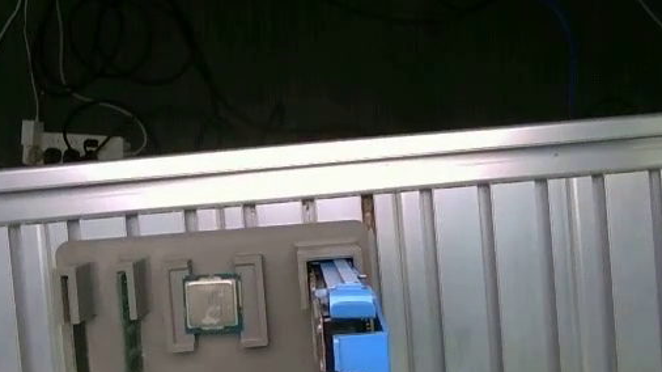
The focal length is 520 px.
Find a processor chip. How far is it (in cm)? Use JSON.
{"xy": [212, 296], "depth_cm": 33.0}
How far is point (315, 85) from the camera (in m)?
1.173
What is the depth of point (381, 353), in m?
0.191
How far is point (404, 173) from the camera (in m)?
0.352
